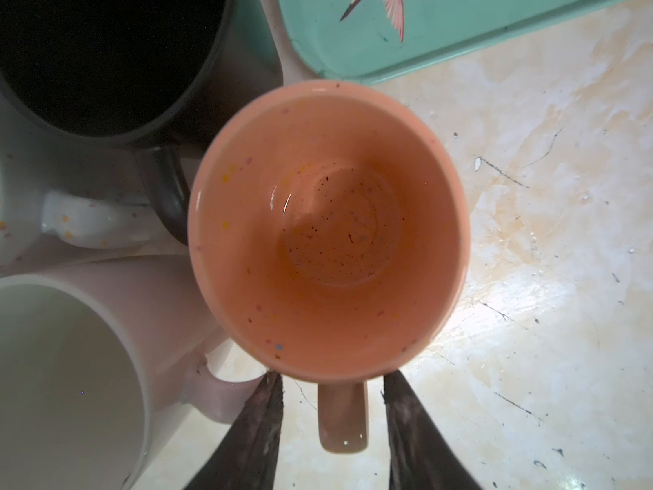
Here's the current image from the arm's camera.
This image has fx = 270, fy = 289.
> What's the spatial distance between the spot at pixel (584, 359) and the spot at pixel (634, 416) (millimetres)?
Approximately 45 mm
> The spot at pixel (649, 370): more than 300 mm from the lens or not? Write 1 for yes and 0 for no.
0
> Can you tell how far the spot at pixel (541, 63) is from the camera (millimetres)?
Approximately 155 mm
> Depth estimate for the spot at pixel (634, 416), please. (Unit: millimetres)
Approximately 172 mm
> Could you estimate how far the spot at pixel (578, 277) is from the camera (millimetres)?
Approximately 167 mm
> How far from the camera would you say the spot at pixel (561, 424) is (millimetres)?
Approximately 177 mm
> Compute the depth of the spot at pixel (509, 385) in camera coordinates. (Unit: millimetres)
Approximately 178 mm
